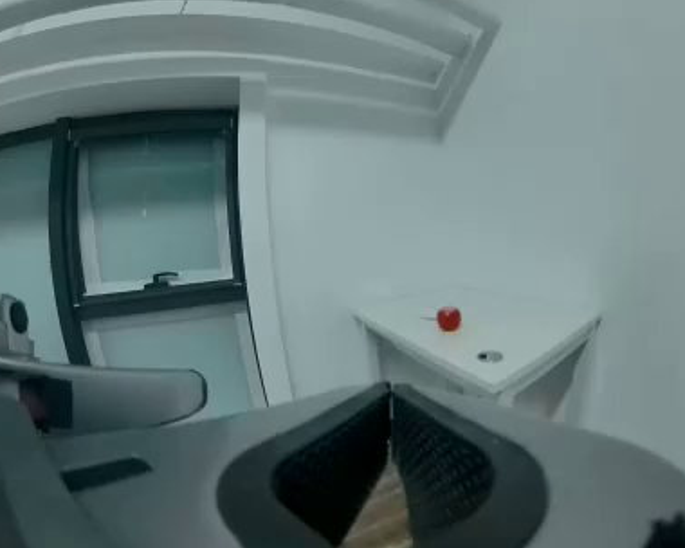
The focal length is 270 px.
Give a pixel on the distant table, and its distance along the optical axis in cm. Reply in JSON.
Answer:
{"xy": [536, 327], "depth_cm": 72.2}

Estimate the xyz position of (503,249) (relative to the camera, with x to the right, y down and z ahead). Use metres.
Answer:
(0.717, -0.101, 1.076)

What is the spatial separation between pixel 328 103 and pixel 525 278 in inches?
46.30

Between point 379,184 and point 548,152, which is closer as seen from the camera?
point 548,152

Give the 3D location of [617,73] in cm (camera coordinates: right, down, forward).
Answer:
(84.3, -63.2, 45.0)

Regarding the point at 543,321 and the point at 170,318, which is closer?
the point at 543,321

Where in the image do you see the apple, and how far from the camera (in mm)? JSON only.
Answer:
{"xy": [447, 319], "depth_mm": 810}

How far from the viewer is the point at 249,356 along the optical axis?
1.353m

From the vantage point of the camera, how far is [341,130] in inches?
45.16

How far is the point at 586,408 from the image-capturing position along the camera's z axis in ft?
2.493

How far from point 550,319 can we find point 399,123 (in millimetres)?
1134

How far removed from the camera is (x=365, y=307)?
4.018 feet

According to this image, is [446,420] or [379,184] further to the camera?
[379,184]

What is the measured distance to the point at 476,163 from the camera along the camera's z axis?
1129mm

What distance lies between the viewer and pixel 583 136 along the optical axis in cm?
63.5

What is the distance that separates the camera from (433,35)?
0.932m

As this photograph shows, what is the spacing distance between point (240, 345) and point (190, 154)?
97.0 cm

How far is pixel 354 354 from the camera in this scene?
1.256m

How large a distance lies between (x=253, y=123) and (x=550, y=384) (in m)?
1.604
